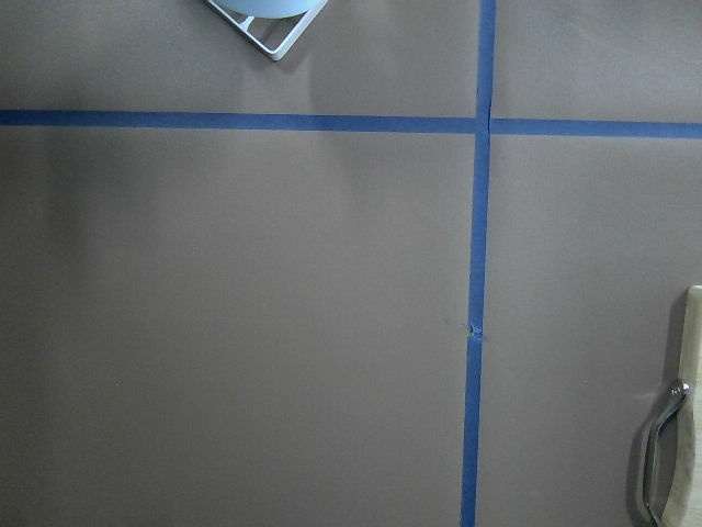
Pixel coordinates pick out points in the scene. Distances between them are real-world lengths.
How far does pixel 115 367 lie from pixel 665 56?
1.341 feet

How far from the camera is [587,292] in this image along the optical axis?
335 mm

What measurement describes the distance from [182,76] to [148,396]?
210mm

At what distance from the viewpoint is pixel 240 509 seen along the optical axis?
345 millimetres

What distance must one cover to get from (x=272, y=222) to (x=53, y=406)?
192mm

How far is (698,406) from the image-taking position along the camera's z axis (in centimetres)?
32.5

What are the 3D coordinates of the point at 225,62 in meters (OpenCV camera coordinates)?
(-0.080, -0.129, 0.323)

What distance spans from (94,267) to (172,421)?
113mm

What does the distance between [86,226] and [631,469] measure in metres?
0.40

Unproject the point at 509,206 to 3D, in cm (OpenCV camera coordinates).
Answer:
(10.2, -3.9, 33.1)

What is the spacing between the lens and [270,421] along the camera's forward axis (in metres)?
0.34

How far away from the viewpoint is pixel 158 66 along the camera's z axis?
1.058 ft

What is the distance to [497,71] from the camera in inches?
12.75

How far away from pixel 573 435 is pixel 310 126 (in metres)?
0.27

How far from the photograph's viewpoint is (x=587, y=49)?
0.32m

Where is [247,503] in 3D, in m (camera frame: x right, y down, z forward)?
(-0.070, 0.160, 0.345)

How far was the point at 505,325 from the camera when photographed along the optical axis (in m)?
0.34

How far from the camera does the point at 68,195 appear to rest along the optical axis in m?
0.33

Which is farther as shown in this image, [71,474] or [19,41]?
[71,474]
